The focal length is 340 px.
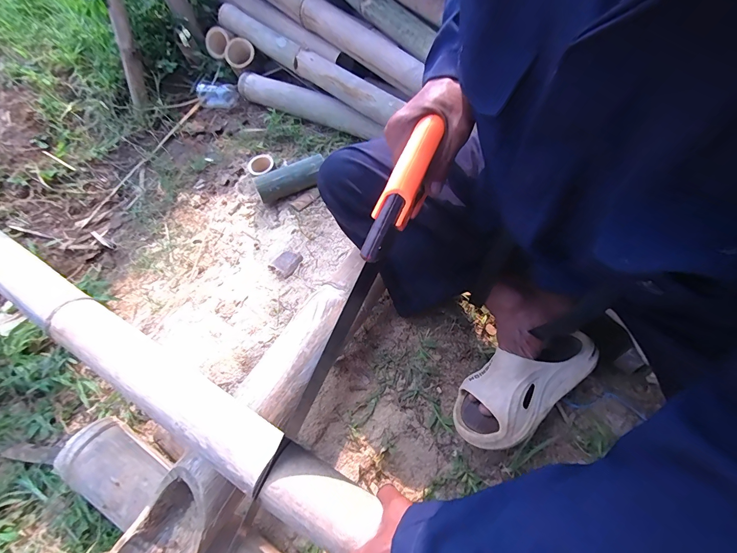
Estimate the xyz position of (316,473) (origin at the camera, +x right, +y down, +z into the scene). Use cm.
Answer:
(-5.2, 19.7, 34.3)

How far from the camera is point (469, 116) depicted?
0.317 meters

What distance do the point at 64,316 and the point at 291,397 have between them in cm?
30.2

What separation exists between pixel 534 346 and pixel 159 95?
107.2 centimetres

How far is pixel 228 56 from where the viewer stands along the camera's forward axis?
90.1 cm

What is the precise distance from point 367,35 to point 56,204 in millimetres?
817

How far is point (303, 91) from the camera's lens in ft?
2.840

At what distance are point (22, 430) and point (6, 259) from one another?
0.301m

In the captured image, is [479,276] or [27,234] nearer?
[479,276]

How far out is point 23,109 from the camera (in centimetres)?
87.2

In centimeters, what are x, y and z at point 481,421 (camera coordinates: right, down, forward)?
(16.7, 21.5, 50.8)

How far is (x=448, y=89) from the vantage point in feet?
1.056

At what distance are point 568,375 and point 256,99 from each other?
3.082ft

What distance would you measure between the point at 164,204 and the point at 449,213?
27.73 inches

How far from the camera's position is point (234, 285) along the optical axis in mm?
690

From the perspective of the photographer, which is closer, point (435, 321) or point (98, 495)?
point (98, 495)

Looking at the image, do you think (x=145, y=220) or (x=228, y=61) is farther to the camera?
(x=228, y=61)

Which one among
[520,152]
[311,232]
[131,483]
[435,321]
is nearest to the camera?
[520,152]

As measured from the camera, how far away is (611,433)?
54.7 centimetres

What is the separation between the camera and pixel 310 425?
1.824 ft

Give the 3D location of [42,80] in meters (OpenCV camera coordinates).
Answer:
(-0.832, -0.500, 0.874)

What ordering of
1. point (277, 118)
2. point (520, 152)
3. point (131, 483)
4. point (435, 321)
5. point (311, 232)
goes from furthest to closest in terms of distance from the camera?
1. point (277, 118)
2. point (311, 232)
3. point (435, 321)
4. point (131, 483)
5. point (520, 152)

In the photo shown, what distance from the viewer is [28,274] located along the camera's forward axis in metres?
0.479
